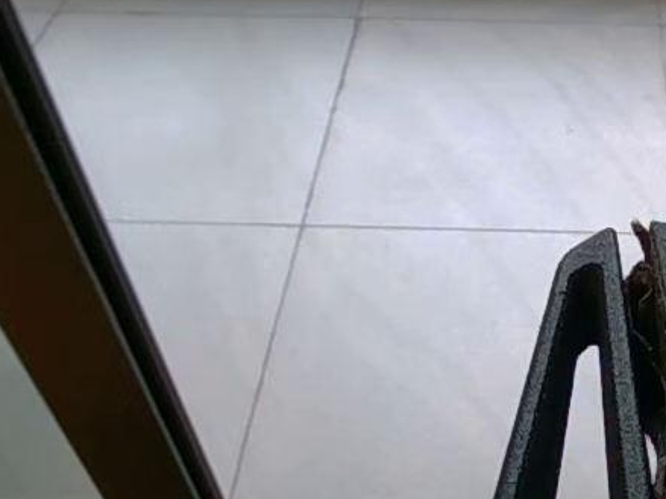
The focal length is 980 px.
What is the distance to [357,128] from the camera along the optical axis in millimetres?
1700

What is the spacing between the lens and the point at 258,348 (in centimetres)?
139.7

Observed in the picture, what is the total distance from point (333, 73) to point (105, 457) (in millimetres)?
1124

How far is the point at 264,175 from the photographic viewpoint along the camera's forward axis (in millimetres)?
1648

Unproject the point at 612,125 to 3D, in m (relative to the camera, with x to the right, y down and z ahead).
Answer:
(0.474, -0.214, 1.626)

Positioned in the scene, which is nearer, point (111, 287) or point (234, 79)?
point (111, 287)

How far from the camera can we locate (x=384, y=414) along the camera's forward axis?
1.282 metres

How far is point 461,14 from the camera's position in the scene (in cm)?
190.6

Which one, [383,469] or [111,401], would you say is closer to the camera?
[111,401]

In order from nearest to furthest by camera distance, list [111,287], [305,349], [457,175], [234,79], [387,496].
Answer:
[111,287] < [387,496] < [305,349] < [457,175] < [234,79]

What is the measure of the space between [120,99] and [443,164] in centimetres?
59.6

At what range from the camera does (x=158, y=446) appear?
2.602ft

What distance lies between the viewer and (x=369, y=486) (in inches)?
47.59

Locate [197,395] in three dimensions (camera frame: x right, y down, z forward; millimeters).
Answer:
(-172, 195, 1355)

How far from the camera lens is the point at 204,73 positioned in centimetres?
186.0

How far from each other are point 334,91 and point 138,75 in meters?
0.358

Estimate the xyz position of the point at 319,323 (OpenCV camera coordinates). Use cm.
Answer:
(-1.5, 10.6, 141.1)

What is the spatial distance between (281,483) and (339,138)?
65.8 cm

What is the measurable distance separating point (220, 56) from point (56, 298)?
1264 millimetres

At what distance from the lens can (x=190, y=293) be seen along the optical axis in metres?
1.486

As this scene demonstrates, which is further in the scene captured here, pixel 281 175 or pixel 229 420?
pixel 281 175

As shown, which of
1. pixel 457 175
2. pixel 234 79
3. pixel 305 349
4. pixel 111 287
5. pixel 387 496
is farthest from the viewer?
pixel 234 79

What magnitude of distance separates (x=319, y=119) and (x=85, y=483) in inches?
38.21
